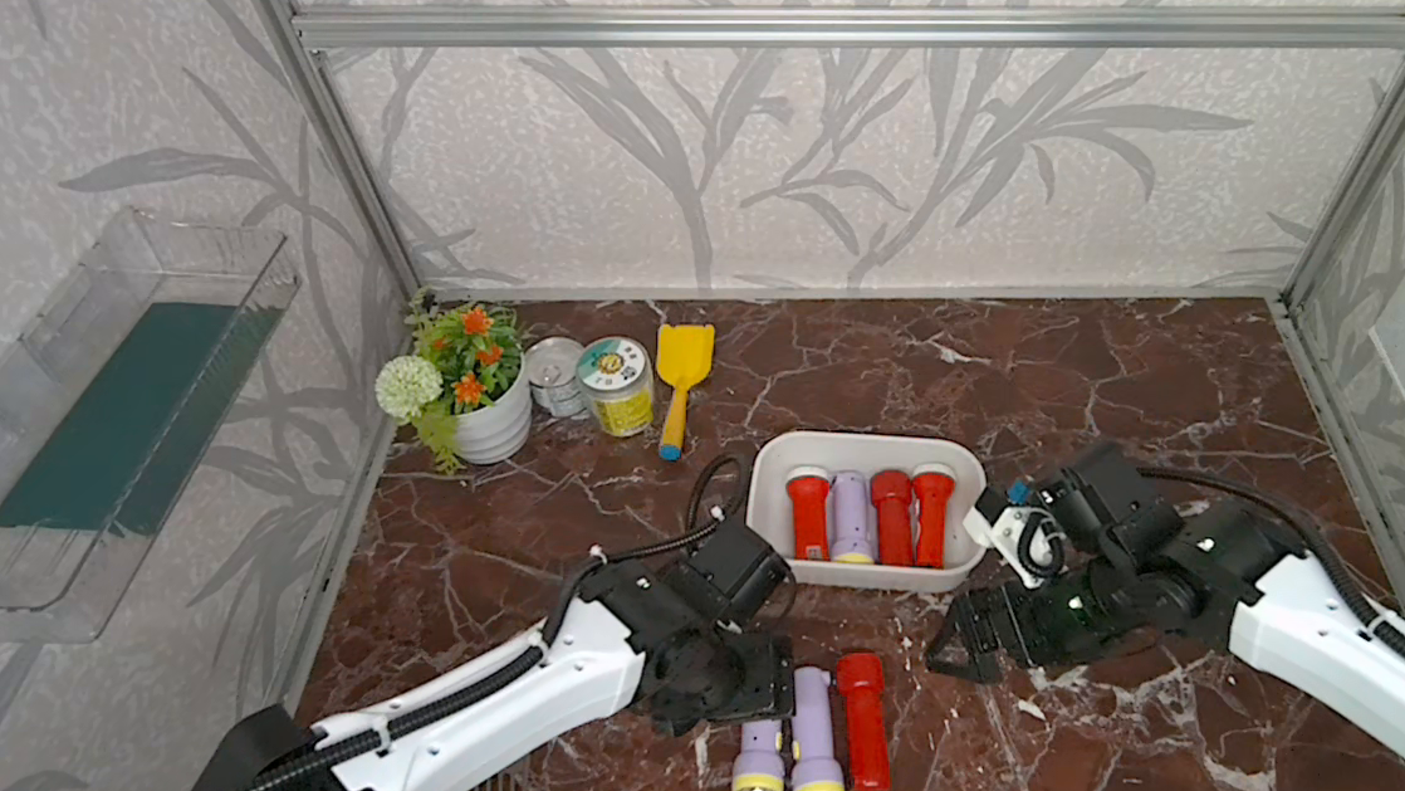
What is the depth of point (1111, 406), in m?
1.122
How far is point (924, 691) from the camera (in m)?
0.898
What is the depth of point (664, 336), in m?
1.167
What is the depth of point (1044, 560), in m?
0.710
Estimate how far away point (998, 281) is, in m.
1.269
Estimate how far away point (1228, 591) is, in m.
0.536
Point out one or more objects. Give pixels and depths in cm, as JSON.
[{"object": "yellow toy shovel", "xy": [685, 352], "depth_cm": 116.1}, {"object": "silver tin can", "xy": [561, 384], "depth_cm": 107.1}, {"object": "potted orange flower plant", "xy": [465, 386], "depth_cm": 96.9}, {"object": "green yellow labelled can", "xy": [617, 372], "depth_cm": 104.4}]
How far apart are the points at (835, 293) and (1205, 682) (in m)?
0.648
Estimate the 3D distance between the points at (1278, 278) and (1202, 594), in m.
0.856
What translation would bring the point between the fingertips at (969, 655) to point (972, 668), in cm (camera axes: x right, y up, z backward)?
-1.2, 1.7, 8.7
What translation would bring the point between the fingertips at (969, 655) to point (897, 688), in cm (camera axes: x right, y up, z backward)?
-4.8, -7.1, -13.1
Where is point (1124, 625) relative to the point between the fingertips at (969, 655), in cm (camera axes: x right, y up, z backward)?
8.9, 5.7, 12.0
